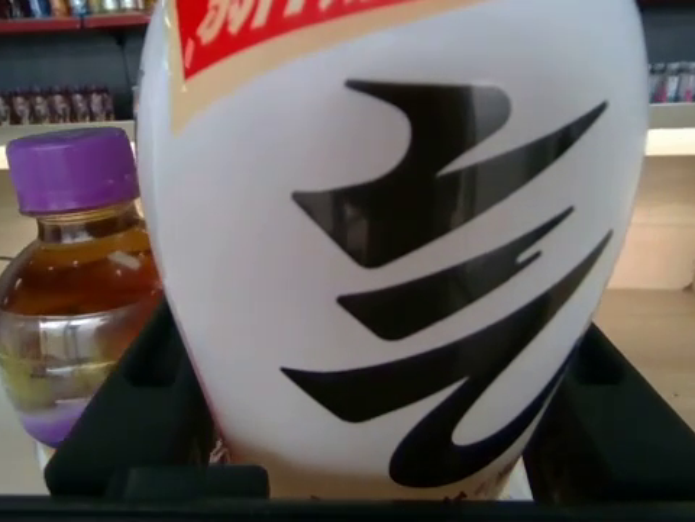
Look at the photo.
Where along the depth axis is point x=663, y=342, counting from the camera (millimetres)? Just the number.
417
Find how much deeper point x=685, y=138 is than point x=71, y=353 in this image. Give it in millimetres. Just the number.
231
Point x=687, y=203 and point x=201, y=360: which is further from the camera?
point x=687, y=203
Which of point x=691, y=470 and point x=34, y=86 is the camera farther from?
point x=34, y=86
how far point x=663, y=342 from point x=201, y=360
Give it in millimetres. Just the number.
457
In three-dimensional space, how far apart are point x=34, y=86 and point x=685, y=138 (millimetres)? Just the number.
2090
